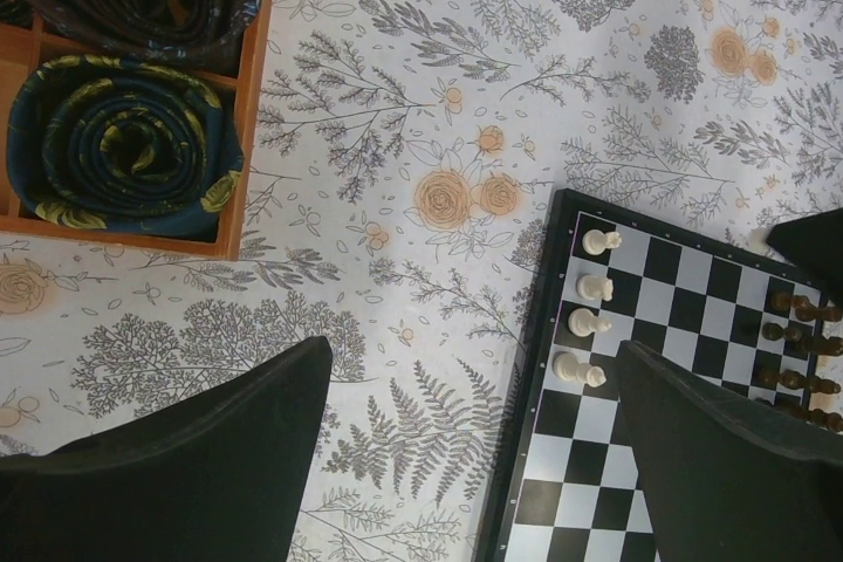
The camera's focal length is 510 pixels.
By how much should the gripper move forward to bring its tips level with the small cream pawn at pixel column 598, row 240?

Along the tool axis, the small cream pawn at pixel column 598, row 240 sits beyond the tool tip by 0.171 m.

What's the forward offset of the cloth at pixel column 123, row 143 from the fingertips along the tool axis?

Only counting the approach direction, the cloth at pixel column 123, row 143 is forward of the fingertip plane by 0.130 m.

Can you tell how far the board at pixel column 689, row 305 is from the camera?

The camera depth at the board is 0.393 m.

What lateral correction lines the TCP up with the small cream pawn at pixel column 598, row 240?

The sideways correction needed to align the end effector with the small cream pawn at pixel column 598, row 240 is 0.084 m right.

sideways offset the cloth at pixel column 123, row 143 vs gripper

Taken left-right from the claw, the cloth at pixel column 123, row 143 is located 0.175 m left.

teleop check: sideways distance from claw to the board?

The left-right offset of the board with respect to the end effector is 0.164 m right.

